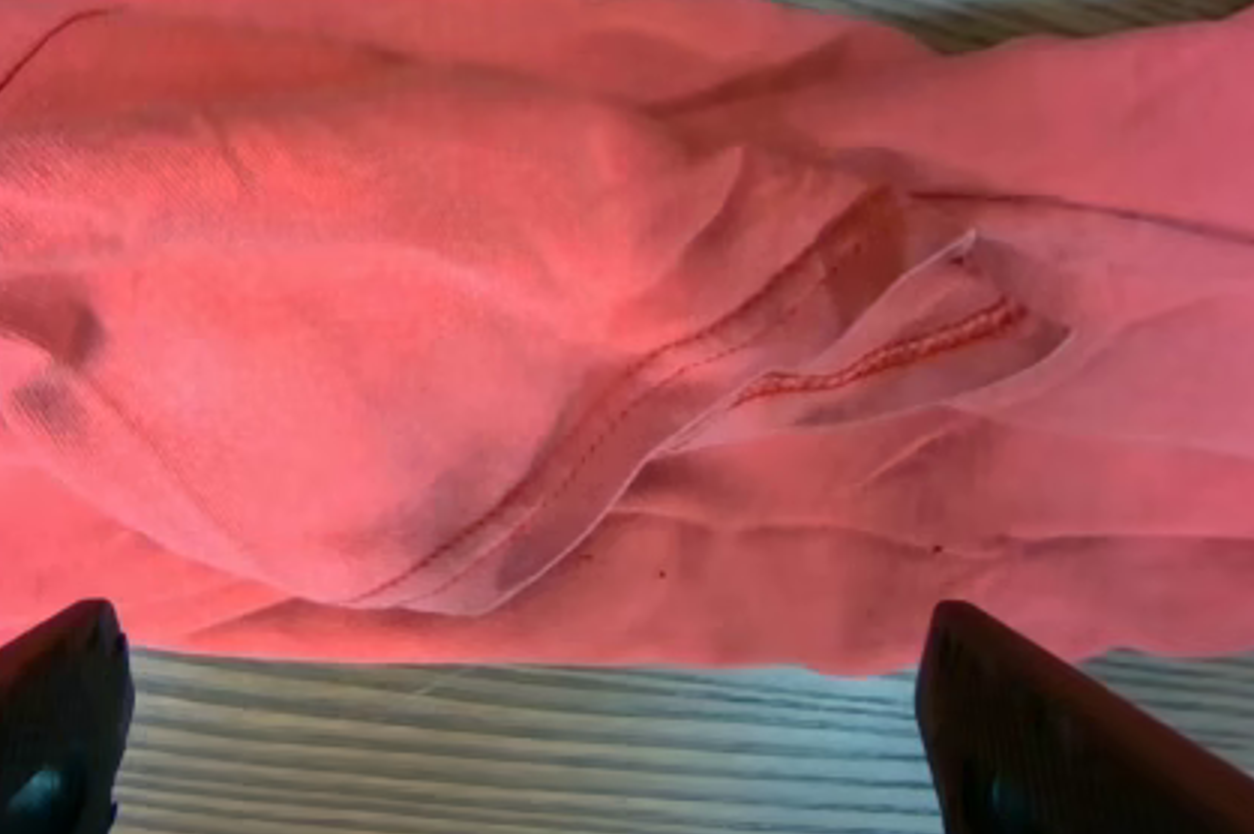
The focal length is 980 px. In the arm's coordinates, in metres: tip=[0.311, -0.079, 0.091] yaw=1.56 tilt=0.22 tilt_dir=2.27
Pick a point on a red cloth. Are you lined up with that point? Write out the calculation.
Red cloth: at (346, 286)
Going straight down, the gripper lands at: (440, 324)
Gap right in the image ≈ -0.016 m
Gap up in the image ≈ 0.015 m
Image right, in the arm's axes = (cos(yaw), sin(yaw)) = (cos(1.56), sin(1.56)) = (0.011, 1.000)
Image up, in the arm's axes = (-sin(yaw), cos(yaw)) = (-1.000, 0.011)
Move = gap right * image right + gap up * image up = -0.016 * (0.011, 1.000) + 0.015 * (-1.000, 0.011) = (-0.015, -0.016) m
New position = tip + move = (0.311, -0.079) + (-0.015, -0.016) = (0.296, -0.095) m
Distance to move = sqrt((-0.015)^2 + (-0.016)^2) = 0.022 m
Lined up (within 0.02 m)? 0.022 >= 0.02, so no
